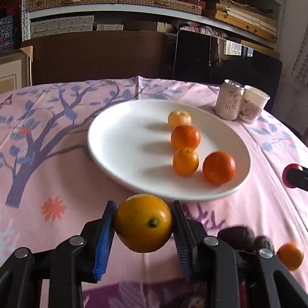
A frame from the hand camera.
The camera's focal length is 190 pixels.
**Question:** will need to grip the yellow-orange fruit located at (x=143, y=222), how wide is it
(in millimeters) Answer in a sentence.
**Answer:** That'd be about 34 mm.

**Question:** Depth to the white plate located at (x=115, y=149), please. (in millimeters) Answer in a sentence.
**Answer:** Its depth is about 280 mm.

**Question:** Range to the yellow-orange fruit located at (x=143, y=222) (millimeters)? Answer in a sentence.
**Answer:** It's about 96 mm away.

